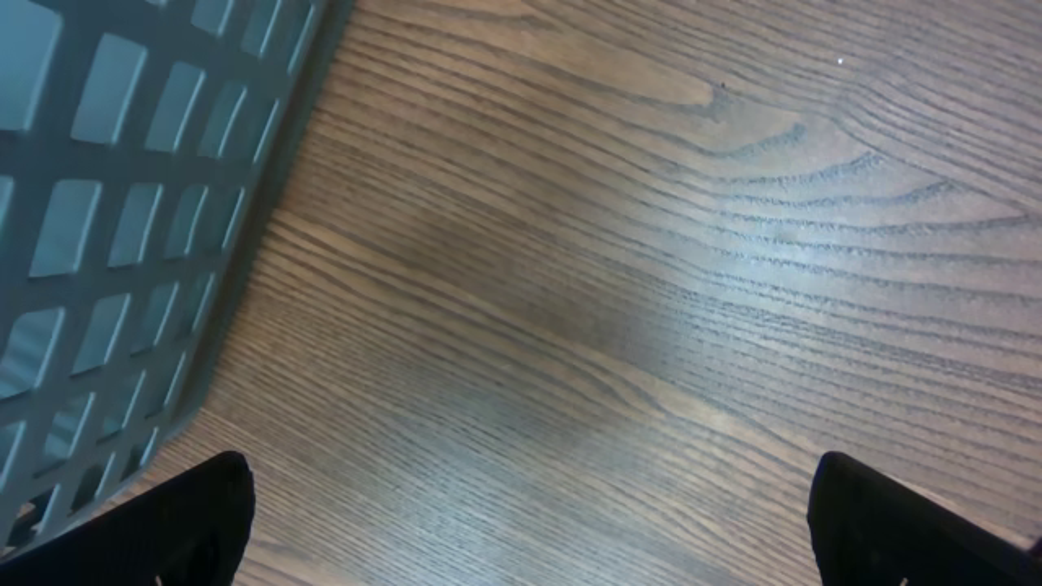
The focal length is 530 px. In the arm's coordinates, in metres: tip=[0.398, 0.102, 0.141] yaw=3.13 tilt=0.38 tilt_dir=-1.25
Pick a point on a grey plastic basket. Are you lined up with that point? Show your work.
Grey plastic basket: at (160, 88)
Spot straight below the gripper: (564, 337)
Error right in the picture ≈ -0.106 m
Error up in the picture ≈ 0.084 m
Picture right, in the arm's axes = (cos(yaw), sin(yaw)) = (cos(3.13), sin(3.13)) = (-1.000, 0.012)
Picture up, in the arm's axes = (-sin(yaw), cos(yaw)) = (-0.012, -1.000)
Move = error right × picture right + error up × picture up = -0.106 × (-1.000, 0.012) + 0.084 × (-0.012, -1.000) = (0.105, -0.085) m
Target = tip + move = (0.398, 0.102) + (0.105, -0.085) = (0.503, 0.017) m
Distance to move = √(0.105² + (-0.085)²) = 0.135 m
Lined up (within 0.02 m)? 0.135 ≥ 0.02, so no
